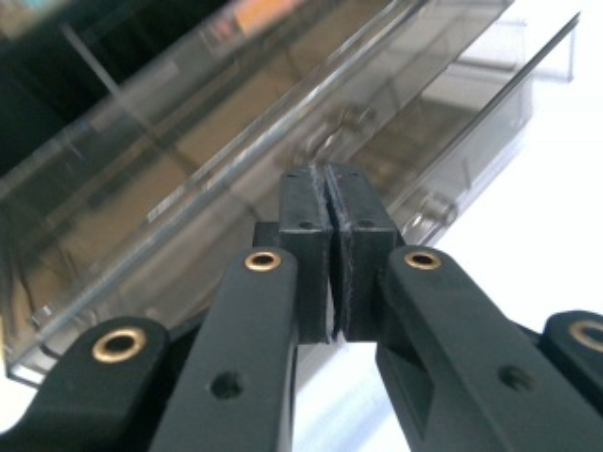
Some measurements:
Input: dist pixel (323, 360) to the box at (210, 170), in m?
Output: ~0.105 m.
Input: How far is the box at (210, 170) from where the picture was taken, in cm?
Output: ~12.8 cm.
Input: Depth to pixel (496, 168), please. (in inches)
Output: ~8.5 in.
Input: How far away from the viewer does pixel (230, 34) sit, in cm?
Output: ~23.5 cm.
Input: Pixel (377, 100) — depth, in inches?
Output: ~5.9 in.
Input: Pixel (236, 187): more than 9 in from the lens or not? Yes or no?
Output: No.
